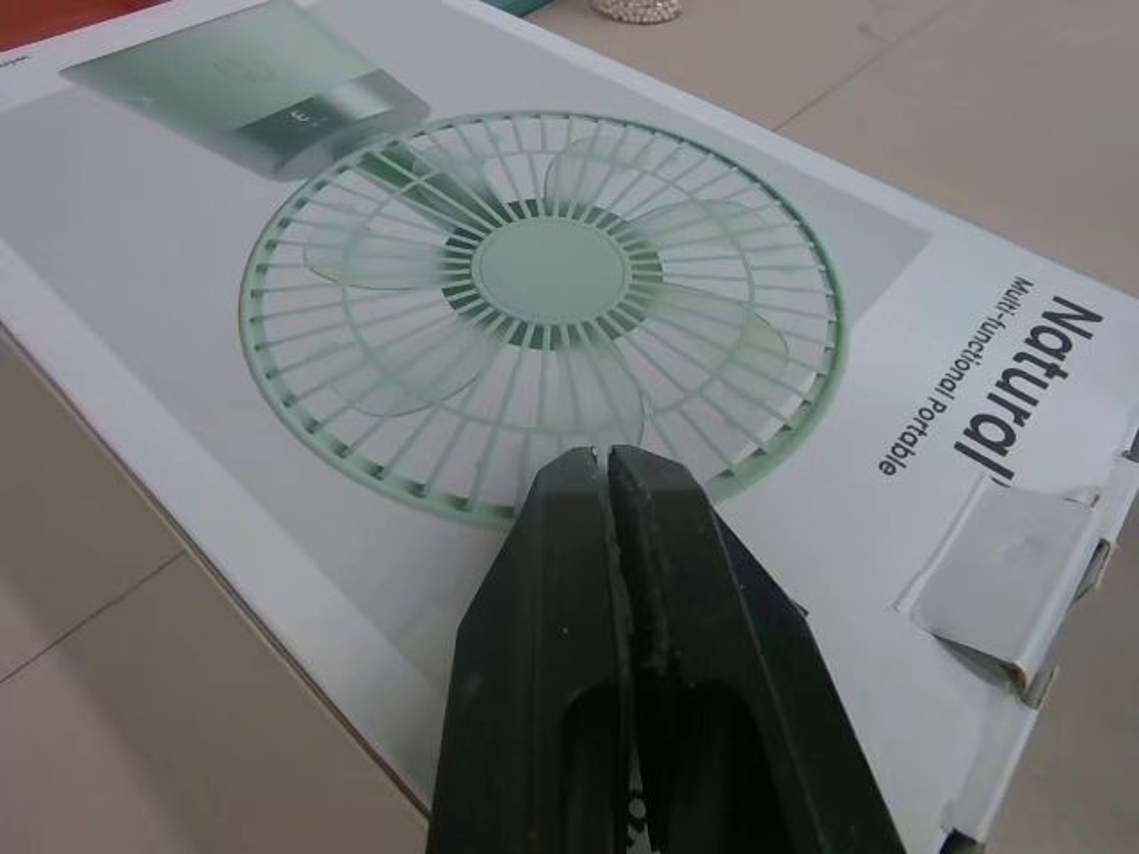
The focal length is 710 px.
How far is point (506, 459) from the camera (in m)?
0.104
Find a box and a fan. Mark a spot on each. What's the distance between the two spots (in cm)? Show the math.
Box: pixel (255, 196), depth ~ 13.7 cm
Fan: pixel (488, 294), depth ~ 12.4 cm
Difference in the image plane ~ 5.2 cm
Depth difference = 13.7 - 12.4 = 1.3 cm
Distance = sqrt(difference in the image plane**2 + depth difference**2) = sqrt(5.2**2 + 1.3**2) = 5.4 cm
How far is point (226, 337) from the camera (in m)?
0.115
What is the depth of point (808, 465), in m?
0.107
